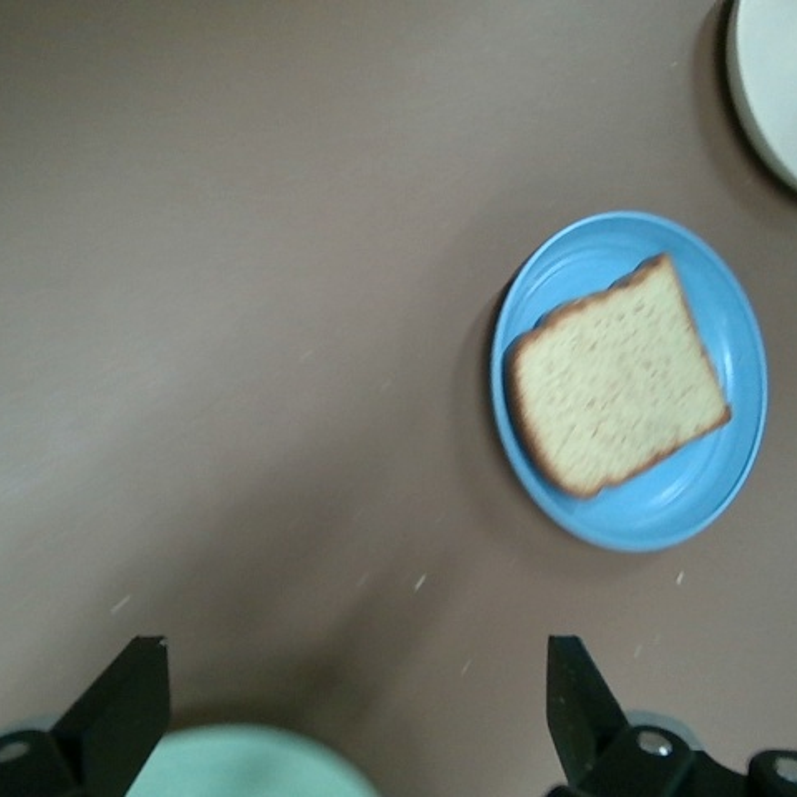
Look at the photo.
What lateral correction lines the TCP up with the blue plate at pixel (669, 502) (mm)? right 177
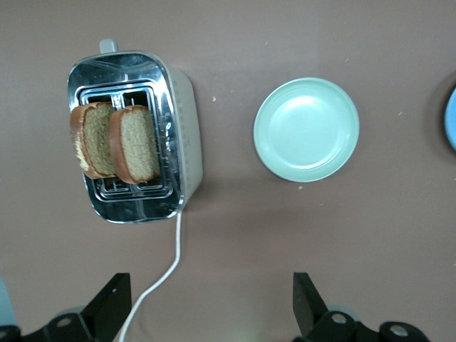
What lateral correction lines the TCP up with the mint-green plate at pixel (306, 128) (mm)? right 161
